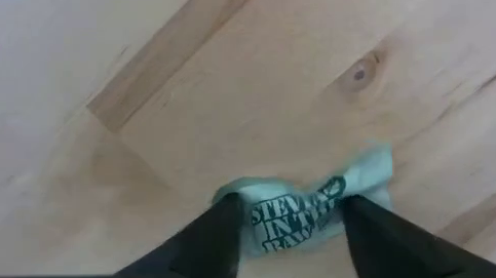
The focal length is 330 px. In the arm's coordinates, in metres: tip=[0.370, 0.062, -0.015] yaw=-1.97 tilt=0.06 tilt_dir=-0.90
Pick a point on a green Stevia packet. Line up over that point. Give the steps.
Green Stevia packet: at (307, 211)
Where the gripper would land: (294, 208)
Offset right in the picture ≈ 0.004 m
Offset up in the picture ≈ -0.001 m
Picture right, in the arm's axes = (cos(yaw), sin(yaw)) = (cos(-1.97), sin(-1.97)) = (-0.389, -0.921)
Picture up, in the arm's axes = (-sin(yaw), cos(yaw)) = (0.921, -0.389)
Move = offset right × picture right + offset up × picture up = 0.004 × (-0.389, -0.921) + (-0.001) × (0.921, -0.389) = (-0.002, -0.003) m
New position = tip + move = (0.370, 0.062) + (-0.002, -0.003) = (0.368, 0.059) m
Distance to move = √((-0.002)² + (-0.003)²) = 0.004 m
Lined up before moving (within 0.02 m)? 0.004 < 0.02, so yes
